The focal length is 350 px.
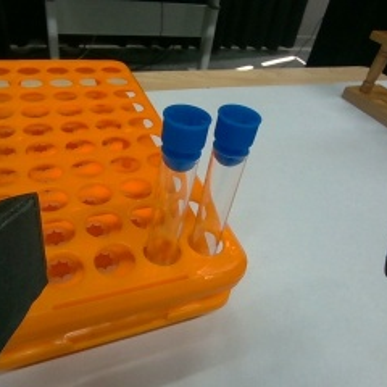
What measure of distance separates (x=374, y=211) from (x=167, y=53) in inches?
82.96

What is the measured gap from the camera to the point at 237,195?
280 mm

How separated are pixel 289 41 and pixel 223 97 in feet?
8.113

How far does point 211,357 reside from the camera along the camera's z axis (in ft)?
0.586

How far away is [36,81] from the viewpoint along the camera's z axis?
270mm

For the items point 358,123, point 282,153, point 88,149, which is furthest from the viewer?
point 358,123

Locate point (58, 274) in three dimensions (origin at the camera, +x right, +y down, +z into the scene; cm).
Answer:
(-5.9, 3.6, 15.1)

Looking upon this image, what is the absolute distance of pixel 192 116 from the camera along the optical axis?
0.120 meters

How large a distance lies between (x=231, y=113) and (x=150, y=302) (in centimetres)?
8.6

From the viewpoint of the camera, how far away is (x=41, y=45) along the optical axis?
1.944 m

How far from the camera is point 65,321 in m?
0.136

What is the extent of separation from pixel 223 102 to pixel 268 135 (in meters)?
0.074

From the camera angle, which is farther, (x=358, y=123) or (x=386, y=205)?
(x=358, y=123)

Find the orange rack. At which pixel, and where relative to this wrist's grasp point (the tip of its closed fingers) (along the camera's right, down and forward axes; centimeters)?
[84, 184], offset (-6.5, -1.3, 7.5)

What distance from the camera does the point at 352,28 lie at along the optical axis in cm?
130.5

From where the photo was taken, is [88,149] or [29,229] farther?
[88,149]

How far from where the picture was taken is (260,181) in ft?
0.983

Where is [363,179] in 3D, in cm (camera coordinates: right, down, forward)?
(15.7, -1.3, 32.8)
